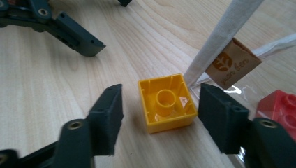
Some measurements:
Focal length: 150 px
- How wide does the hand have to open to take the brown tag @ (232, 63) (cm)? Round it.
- approx. 2 cm
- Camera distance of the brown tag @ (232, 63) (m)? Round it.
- approx. 0.08 m
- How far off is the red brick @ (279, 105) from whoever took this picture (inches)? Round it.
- approx. 4 in
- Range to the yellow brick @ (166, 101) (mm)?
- approx. 99 mm
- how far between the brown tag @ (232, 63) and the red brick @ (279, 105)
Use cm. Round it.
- approx. 5 cm
